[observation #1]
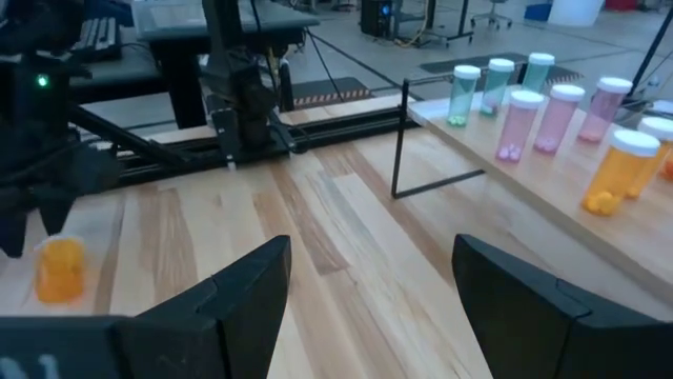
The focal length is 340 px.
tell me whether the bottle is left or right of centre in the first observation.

Right.

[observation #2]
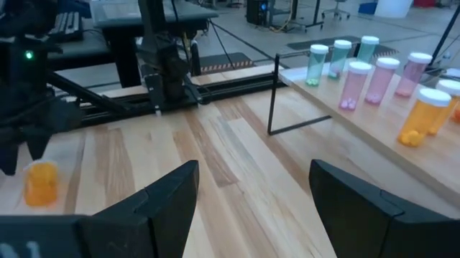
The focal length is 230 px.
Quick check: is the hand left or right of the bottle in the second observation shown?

Left.

